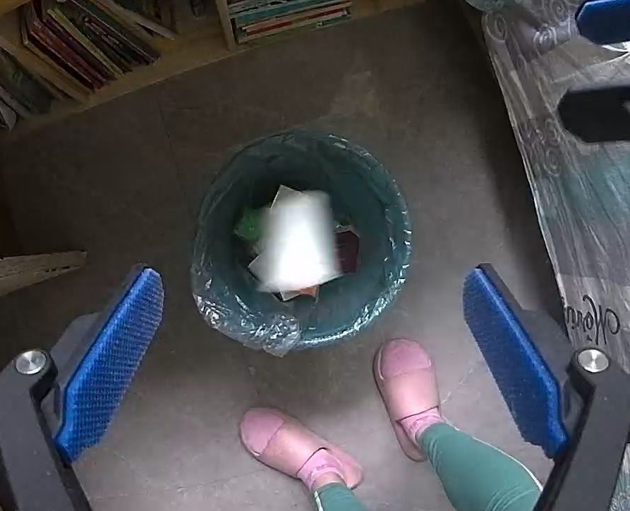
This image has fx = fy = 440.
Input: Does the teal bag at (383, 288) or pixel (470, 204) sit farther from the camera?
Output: pixel (470, 204)
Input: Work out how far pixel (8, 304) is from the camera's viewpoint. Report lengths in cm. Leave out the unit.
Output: 68.2
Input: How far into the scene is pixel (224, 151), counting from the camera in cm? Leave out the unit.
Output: 71.3
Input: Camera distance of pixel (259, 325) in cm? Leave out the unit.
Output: 46.8
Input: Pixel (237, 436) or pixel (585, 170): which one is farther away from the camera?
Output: pixel (237, 436)
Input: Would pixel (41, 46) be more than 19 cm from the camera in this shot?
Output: yep
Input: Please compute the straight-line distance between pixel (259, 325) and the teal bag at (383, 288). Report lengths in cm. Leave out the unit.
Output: 14.4
